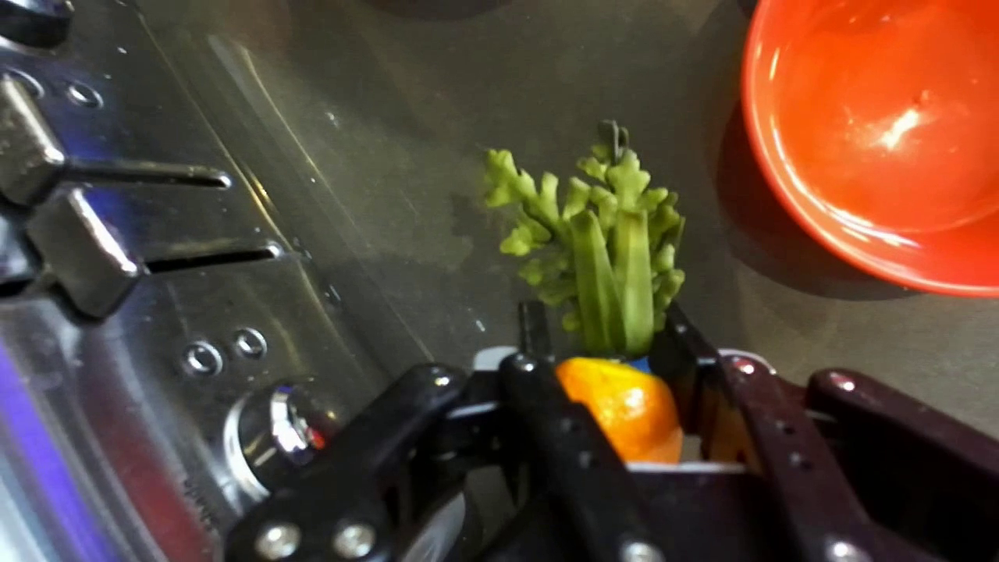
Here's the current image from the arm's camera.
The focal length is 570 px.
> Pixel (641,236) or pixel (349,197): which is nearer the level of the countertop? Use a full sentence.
Of pixel (641,236) and pixel (349,197), pixel (349,197) is lower.
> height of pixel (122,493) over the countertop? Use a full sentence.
Relative to the countertop, the height of pixel (122,493) is 14.6 centimetres.
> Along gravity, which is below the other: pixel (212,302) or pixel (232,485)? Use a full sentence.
The one that's lower is pixel (212,302).
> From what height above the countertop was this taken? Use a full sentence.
The camera is 25.0 centimetres above the countertop.
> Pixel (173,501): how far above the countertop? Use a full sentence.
Measured up from the countertop, pixel (173,501) is at 13.8 centimetres.
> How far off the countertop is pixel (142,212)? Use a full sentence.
Relative to the countertop, the height of pixel (142,212) is 9.9 centimetres.
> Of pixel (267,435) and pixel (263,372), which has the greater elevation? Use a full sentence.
Of pixel (267,435) and pixel (263,372), pixel (267,435) is higher.
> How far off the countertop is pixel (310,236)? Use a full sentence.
Relative to the countertop, the height of pixel (310,236) is 0.0 centimetres.
